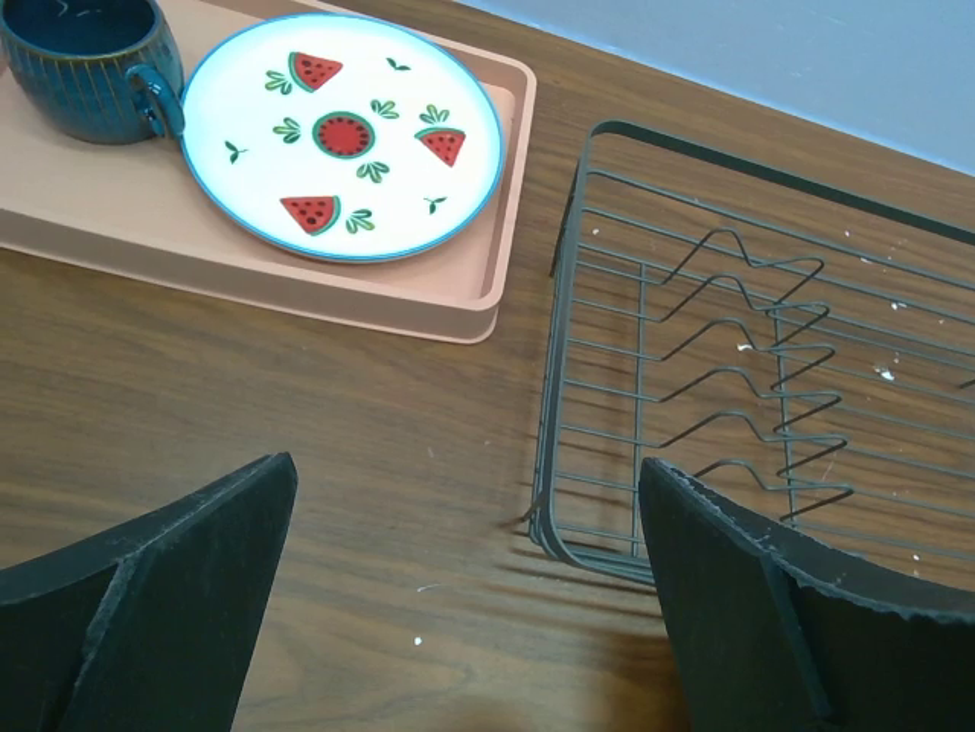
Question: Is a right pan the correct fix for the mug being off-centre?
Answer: No.

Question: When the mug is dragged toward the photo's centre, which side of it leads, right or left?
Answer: Right.

